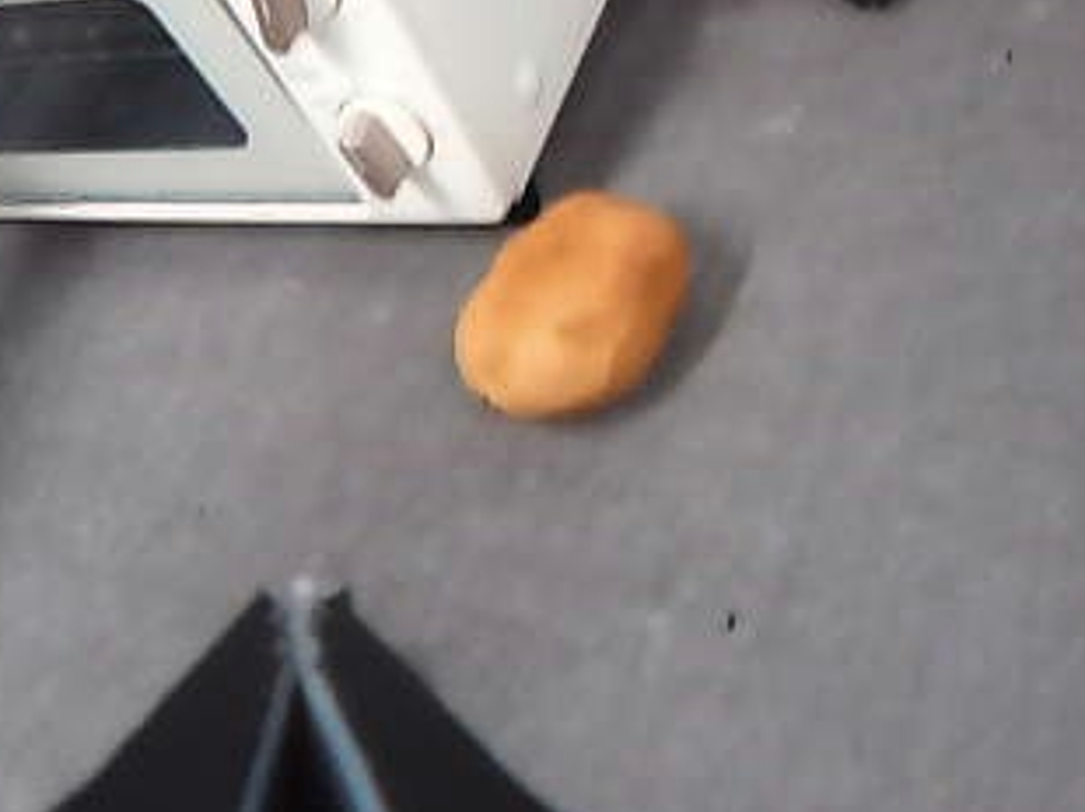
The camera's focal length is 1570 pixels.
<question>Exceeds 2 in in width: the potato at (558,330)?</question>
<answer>yes</answer>
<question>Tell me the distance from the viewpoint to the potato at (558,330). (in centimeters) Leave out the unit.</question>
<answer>51.3</answer>
